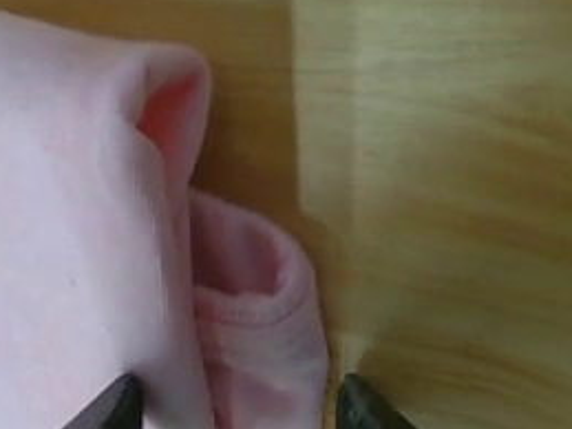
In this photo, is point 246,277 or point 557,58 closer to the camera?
point 557,58

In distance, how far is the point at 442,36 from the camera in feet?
0.388

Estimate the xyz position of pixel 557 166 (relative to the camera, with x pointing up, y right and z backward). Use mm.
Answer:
(6, 36, -117)

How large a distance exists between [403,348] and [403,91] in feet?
0.138

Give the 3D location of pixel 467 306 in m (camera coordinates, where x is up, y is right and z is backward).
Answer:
(-0.014, 0.027, -0.131)

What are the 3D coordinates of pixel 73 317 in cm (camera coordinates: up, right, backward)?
(-1.8, -3.7, -14.6)

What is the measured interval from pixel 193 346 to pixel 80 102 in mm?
42

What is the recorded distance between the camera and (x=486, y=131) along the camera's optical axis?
12.0 centimetres

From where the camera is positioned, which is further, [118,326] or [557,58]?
[118,326]

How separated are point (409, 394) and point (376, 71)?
0.054 metres

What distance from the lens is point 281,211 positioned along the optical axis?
0.462 feet

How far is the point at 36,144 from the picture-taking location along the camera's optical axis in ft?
0.438

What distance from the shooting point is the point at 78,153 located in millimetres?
128

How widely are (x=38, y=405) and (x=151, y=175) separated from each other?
2.38 inches

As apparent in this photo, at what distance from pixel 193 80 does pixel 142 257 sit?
28 millimetres

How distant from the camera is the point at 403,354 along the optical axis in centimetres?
14.0

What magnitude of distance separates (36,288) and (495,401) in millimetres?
80

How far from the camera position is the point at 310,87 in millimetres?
130

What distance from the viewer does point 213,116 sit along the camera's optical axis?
0.141m

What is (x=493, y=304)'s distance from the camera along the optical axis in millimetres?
129
